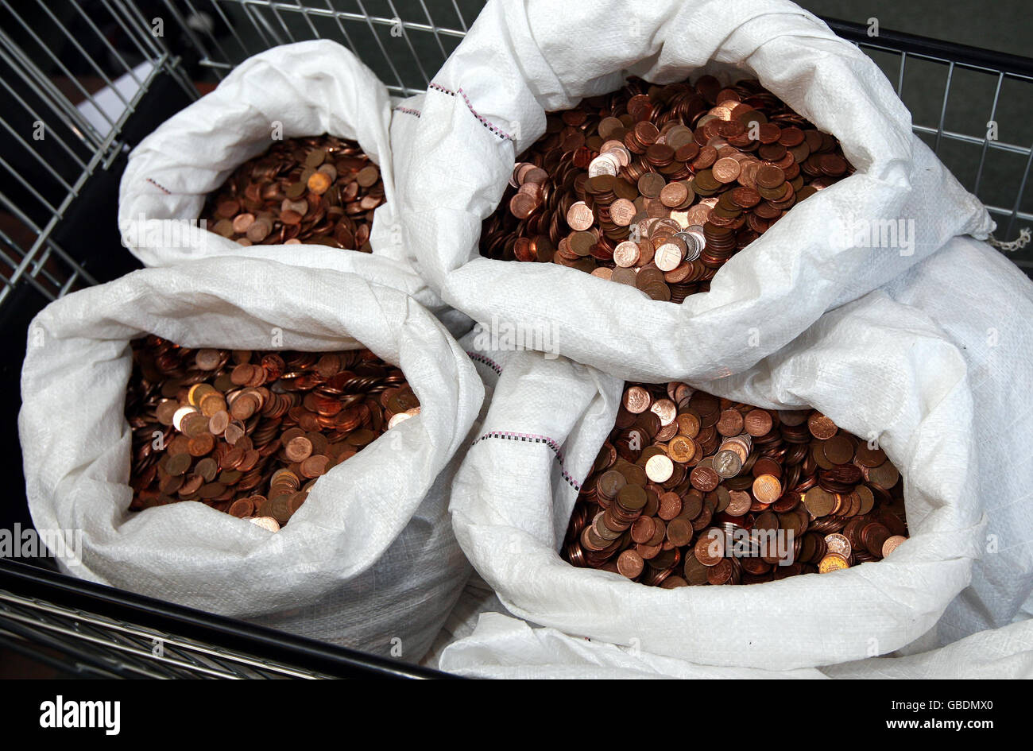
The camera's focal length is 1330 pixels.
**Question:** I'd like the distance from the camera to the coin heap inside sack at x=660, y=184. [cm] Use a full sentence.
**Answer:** The coin heap inside sack at x=660, y=184 appears at a camera distance of 92.6 centimeters.

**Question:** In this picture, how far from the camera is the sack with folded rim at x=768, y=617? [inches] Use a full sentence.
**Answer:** Looking through the camera, the sack with folded rim at x=768, y=617 is about 30.2 inches away.

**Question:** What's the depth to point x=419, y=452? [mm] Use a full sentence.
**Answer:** From where the picture was taken, point x=419, y=452 is about 850 millimeters away.

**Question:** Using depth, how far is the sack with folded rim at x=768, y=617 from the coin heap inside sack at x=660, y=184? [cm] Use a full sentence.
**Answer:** The estimated distance from the coin heap inside sack at x=660, y=184 to the sack with folded rim at x=768, y=617 is 31.9 centimeters.

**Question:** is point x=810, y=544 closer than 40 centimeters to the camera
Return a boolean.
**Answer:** False

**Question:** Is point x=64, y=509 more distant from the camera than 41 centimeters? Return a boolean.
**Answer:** True

